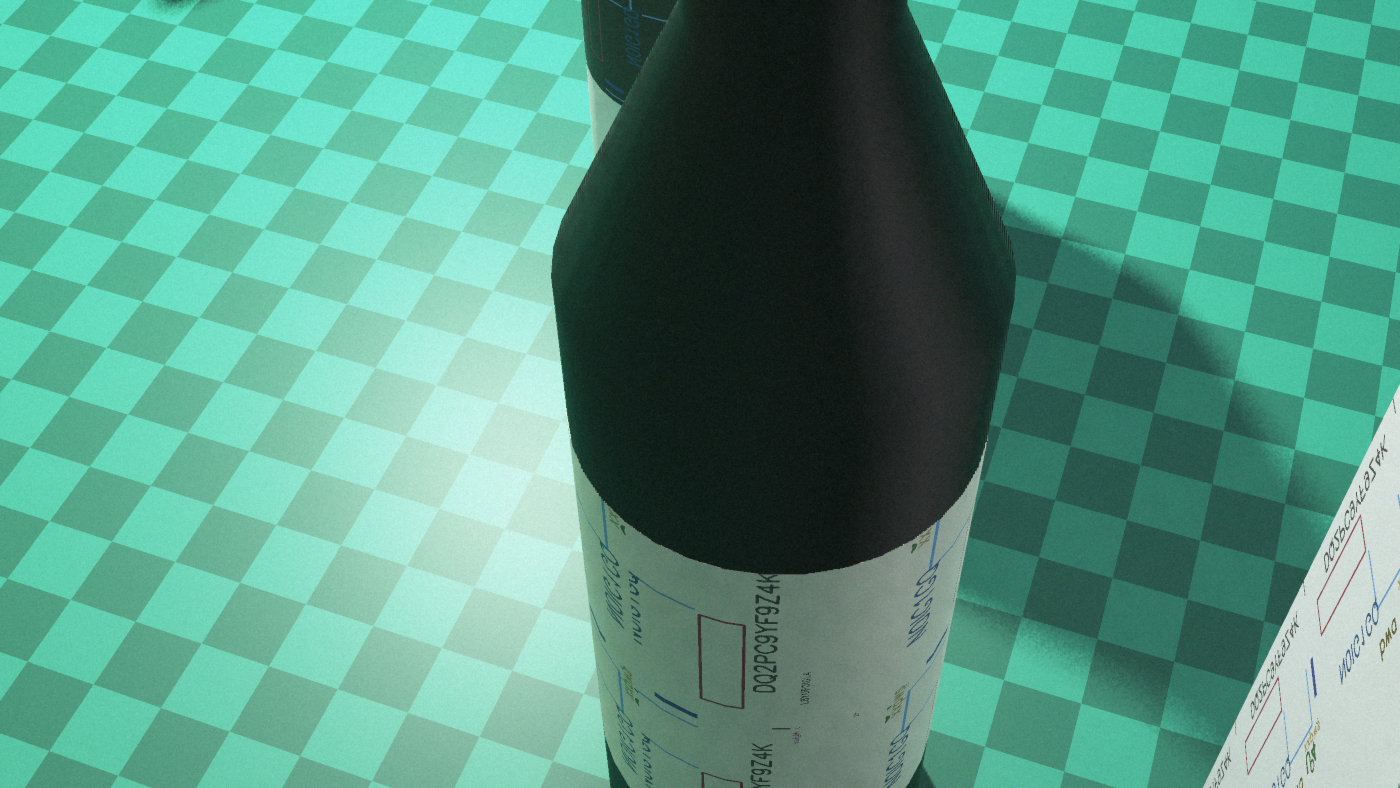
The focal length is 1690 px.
How far is point 642,239 to point 869,709 (cm)? No need to be exact.
Answer: 12 cm.
How far apart are point 7,65 and point 1308,599 in real space, point to point (cm)? No need to be exact.
Answer: 49 cm.
Estimate the camera's range to point 1308,599. (Unit: cm) No need to be exact.
Answer: 30 cm.
Compute the norm of the vector from point 1359,737 to point 663,639. (Unit: cm) No need to be exact.
Answer: 12 cm.
How far is point 642,239 from where the picture was taken (cm)? No need to be exact.
Answer: 25 cm.
